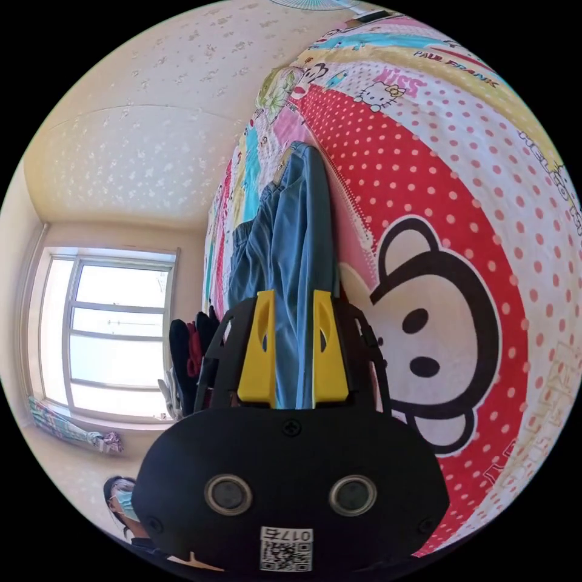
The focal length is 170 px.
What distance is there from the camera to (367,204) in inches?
6.39

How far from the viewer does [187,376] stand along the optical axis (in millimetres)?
517

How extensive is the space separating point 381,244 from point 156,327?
6.872 ft

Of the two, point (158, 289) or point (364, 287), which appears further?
point (158, 289)

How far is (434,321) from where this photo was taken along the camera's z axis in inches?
4.23

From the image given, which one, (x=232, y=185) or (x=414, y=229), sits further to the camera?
(x=232, y=185)

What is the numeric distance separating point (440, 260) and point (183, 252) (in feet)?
6.878

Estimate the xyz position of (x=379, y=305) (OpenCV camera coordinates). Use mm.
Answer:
(86, 7, 153)

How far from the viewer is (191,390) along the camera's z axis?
498 millimetres

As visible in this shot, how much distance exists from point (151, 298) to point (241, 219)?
5.773 feet

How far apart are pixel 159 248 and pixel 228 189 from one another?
1.290 metres

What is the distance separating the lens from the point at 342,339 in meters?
0.081

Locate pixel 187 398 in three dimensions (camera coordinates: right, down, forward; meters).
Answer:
(-0.385, 0.371, 0.494)

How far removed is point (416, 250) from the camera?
0.397ft

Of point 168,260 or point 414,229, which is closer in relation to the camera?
point 414,229

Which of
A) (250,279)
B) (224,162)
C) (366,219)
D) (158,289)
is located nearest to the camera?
(366,219)

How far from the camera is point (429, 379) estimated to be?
0.103 meters

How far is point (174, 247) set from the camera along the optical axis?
1.603 meters

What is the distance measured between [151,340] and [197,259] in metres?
1.026

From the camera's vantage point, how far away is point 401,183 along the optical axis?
125 millimetres

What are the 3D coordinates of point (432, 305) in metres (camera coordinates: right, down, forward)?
(0.115, 0.006, 0.110)

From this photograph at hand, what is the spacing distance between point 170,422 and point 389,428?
6.698 feet

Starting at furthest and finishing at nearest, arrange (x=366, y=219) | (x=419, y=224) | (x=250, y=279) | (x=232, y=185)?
(x=232, y=185) > (x=250, y=279) > (x=366, y=219) > (x=419, y=224)
